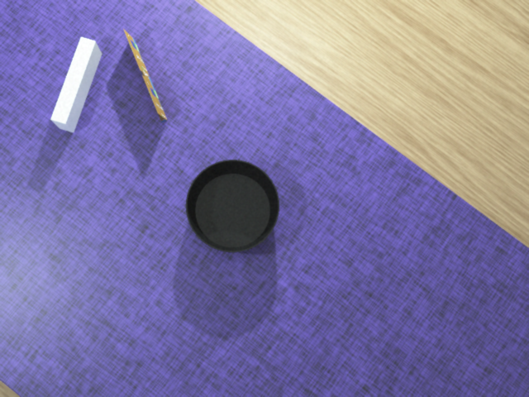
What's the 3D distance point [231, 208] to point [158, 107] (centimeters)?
20.1
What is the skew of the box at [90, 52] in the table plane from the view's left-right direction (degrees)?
74
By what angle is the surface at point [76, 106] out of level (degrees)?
89
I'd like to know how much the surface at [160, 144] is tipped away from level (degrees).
0
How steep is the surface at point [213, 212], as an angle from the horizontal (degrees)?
0
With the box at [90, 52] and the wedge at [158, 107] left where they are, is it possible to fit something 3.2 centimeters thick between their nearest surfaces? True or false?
True.
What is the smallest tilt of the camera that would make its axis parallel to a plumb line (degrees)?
10
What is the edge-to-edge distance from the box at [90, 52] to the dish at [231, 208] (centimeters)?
22.1
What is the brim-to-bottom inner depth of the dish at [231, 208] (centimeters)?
5.0
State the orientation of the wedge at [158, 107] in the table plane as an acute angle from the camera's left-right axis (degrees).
67
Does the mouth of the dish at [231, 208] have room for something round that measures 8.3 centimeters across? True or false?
True.
